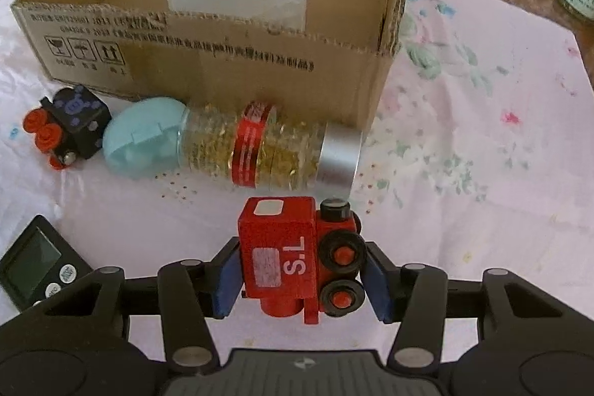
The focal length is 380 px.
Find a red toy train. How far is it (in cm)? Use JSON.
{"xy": [304, 255], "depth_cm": 12.3}
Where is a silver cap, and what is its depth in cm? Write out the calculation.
Position in the image: (340, 150)
Opposite edges: (318, 160), (357, 168)
Size in pixels = sqrt((357 - 318)**2 + (168 - 160)**2) = 40 px
Real size ~ 1.9 cm
Depth = focal length * real size / size in pixels = 380 * 1.9 / 40 = 18.1 cm
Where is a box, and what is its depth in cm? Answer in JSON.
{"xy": [96, 20], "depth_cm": 18.0}
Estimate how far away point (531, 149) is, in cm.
24.5
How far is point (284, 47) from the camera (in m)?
0.17
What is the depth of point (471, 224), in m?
0.21
